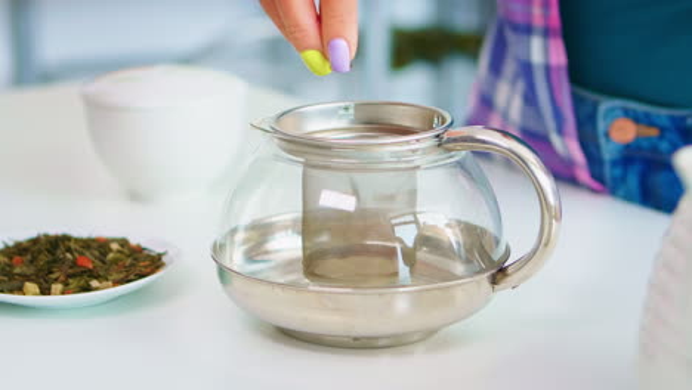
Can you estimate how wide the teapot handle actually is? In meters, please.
0.056

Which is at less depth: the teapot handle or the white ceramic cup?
teapot handle

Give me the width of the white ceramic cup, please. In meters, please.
0.111

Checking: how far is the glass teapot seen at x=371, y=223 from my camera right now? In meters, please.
0.782

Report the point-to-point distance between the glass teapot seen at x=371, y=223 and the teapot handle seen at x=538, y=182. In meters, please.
0.088

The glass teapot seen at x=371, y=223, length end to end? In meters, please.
0.178

